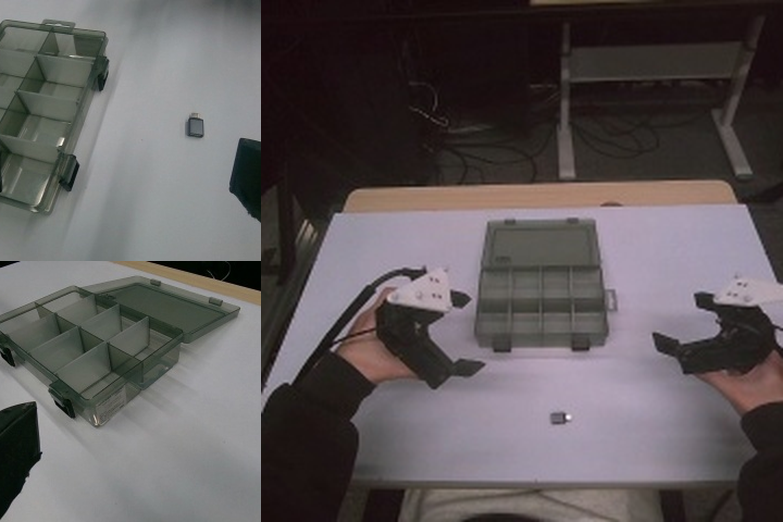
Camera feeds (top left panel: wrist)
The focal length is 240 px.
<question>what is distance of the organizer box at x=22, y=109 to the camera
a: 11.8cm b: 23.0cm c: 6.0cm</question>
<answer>b</answer>
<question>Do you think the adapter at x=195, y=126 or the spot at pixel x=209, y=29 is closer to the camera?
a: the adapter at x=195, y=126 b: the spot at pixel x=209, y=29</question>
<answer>a</answer>
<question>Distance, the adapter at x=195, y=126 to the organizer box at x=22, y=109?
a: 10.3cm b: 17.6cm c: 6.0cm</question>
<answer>b</answer>
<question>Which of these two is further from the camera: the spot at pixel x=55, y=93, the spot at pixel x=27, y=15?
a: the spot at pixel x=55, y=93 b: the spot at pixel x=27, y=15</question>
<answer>b</answer>
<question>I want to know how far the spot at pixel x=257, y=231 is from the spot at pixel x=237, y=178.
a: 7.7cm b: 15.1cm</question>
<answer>b</answer>
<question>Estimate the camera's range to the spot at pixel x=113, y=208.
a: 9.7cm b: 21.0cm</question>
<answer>b</answer>
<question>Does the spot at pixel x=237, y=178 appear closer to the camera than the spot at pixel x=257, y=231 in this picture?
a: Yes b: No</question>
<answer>a</answer>
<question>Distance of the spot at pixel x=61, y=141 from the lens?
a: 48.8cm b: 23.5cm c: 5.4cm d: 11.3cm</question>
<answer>b</answer>
